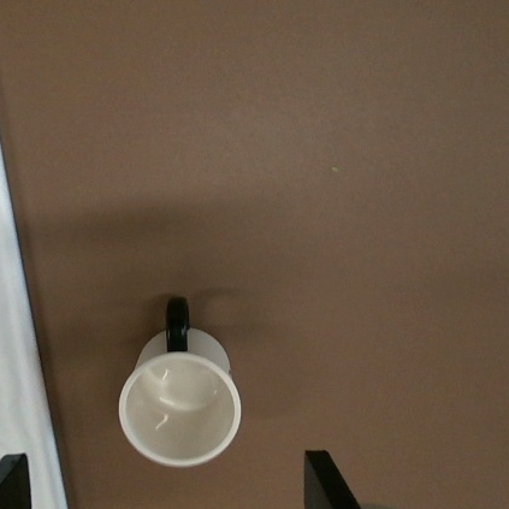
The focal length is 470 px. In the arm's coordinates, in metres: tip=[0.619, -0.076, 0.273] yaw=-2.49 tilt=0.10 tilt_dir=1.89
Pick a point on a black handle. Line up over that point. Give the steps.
Black handle: at (177, 312)
Going straight down, the gripper lands at: (192, 293)
Gap right in the image ≈ -0.013 m
Gap up in the image ≈ -0.010 m
Image right, in the arm's axes = (cos(yaw), sin(yaw)) = (cos(-2.49), sin(-2.49)) = (-0.795, -0.606)
Image up, in the arm's axes = (-sin(yaw), cos(yaw)) = (0.606, -0.795)
Move = gap right · image right + gap up · image up = -0.013 · (-0.795, -0.606) + (-0.010) · (0.606, -0.795) = (0.004, 0.016) m
New position = tip + move = (0.619, -0.076) + (0.004, 0.016) = (0.623, -0.060) m
Distance to move = √(0.004² + 0.016²) = 0.016 m
Lined up already (within 0.02 m)? 0.016 < 0.02, so yes
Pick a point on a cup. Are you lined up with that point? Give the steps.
Cup: at (179, 400)
Going straight down, the gripper lands at: (192, 293)
Gap right in the image ≈ -0.014 m
Gap up in the image ≈ -0.105 m
Image right, in the arm's axes = (cos(yaw), sin(yaw)) = (cos(-2.49), sin(-2.49)) = (-0.795, -0.606)
Image up, in the arm's axes = (-sin(yaw), cos(yaw)) = (0.606, -0.795)
Move = gap right · image right + gap up · image up = -0.014 · (-0.795, -0.606) + (-0.105) · (0.606, -0.795) = (-0.052, 0.092) m
New position = tip + move = (0.619, -0.076) + (-0.052, 0.092) = (0.567, 0.016) m
Distance to move = √((-0.052)² + 0.092²) = 0.106 m
Lined up (within 0.02 m)? 0.106 ≥ 0.02, so no
